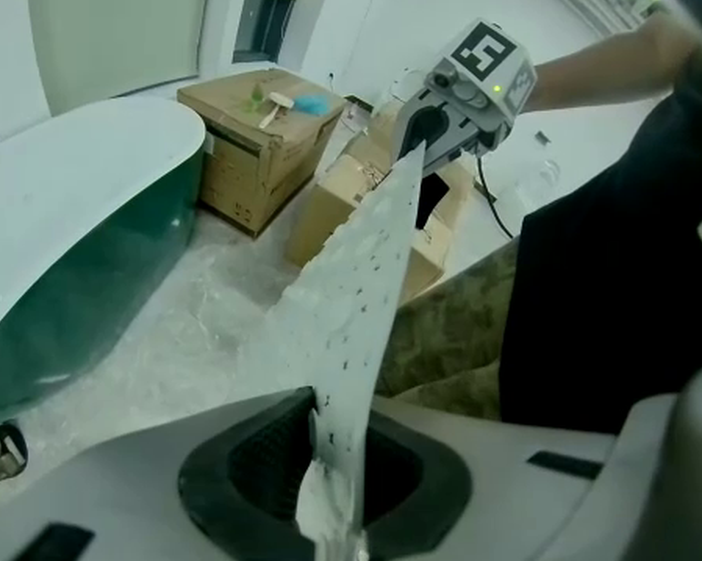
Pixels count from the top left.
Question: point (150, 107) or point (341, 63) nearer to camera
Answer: point (150, 107)

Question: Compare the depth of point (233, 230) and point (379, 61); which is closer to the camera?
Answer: point (233, 230)

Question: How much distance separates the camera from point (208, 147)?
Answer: 31 in

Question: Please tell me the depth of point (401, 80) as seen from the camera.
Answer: 97 in

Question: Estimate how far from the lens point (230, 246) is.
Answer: 42 in

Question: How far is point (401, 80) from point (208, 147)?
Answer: 114 in

